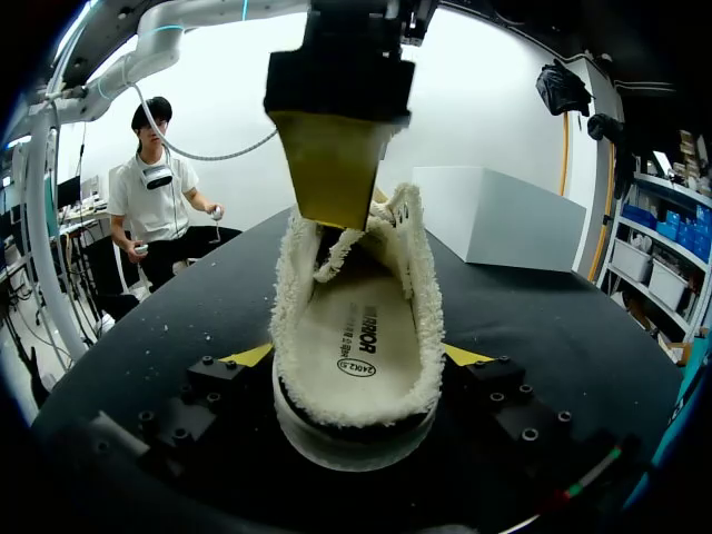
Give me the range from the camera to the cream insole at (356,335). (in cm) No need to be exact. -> Depth: 12 cm.
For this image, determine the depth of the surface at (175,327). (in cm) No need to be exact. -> It's roughly 13 cm from the lens.
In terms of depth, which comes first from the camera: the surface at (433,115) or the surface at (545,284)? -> The nearer one is the surface at (545,284).
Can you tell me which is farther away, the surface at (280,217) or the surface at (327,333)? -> the surface at (280,217)
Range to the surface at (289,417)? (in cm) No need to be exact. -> 7 cm or so.
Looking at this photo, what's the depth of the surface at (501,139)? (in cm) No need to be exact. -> About 111 cm from the camera.
